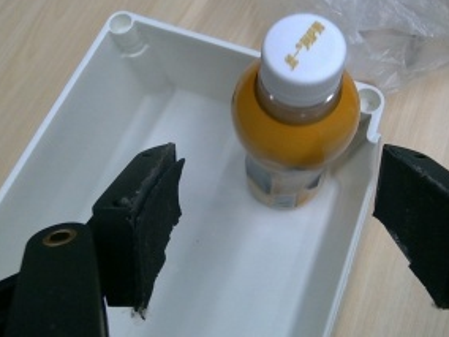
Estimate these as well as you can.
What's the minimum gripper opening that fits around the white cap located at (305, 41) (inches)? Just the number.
1.1
